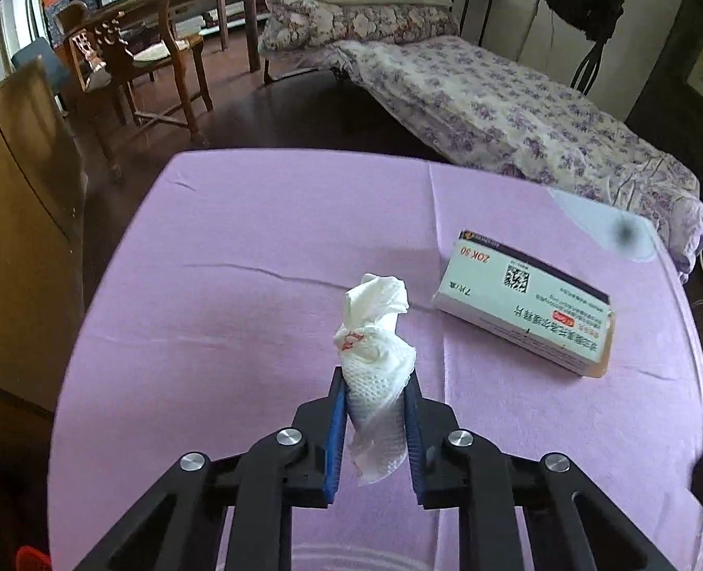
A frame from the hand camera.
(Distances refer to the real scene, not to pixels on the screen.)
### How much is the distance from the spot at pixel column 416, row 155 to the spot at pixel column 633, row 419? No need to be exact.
~105 cm.

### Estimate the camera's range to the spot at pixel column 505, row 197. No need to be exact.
~22 cm.

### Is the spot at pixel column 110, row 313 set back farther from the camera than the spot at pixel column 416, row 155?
No.

